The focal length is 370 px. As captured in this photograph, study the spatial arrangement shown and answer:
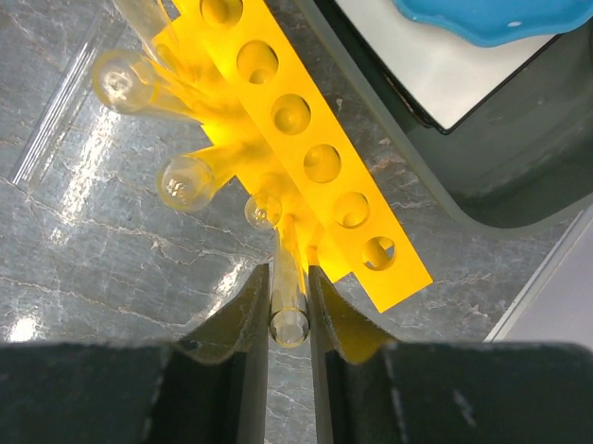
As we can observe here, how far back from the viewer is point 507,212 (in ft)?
0.91

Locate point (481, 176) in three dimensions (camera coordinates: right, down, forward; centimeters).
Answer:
(15.3, -3.8, 30.4)

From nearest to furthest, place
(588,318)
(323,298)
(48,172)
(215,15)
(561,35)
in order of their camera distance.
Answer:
(323,298), (215,15), (561,35), (48,172), (588,318)

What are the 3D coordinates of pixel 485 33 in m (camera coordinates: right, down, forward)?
(0.114, -0.113, 0.221)

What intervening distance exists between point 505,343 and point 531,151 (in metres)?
0.33

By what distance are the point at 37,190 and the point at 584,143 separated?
43.5 cm

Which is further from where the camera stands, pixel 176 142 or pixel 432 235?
pixel 432 235

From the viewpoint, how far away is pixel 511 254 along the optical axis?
0.33 metres

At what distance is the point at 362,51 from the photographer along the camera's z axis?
10.29 inches

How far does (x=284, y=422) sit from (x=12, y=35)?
38.9 cm

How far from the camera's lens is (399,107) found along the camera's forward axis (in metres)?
0.28

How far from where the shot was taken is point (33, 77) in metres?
0.27

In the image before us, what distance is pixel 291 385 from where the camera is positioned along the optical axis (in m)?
0.34

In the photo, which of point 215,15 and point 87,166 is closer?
point 215,15

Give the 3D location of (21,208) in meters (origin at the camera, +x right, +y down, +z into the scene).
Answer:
(-0.218, -0.011, 0.289)

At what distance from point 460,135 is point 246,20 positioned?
19.4cm

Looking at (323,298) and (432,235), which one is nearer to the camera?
(323,298)

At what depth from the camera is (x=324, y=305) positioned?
0.327ft

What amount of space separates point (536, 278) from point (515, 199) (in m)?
0.10

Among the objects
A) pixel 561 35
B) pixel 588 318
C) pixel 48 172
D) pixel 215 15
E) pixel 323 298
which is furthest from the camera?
pixel 588 318

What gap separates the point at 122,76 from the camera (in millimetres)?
104

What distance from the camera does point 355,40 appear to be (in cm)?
25.7

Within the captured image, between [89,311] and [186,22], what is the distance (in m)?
0.25
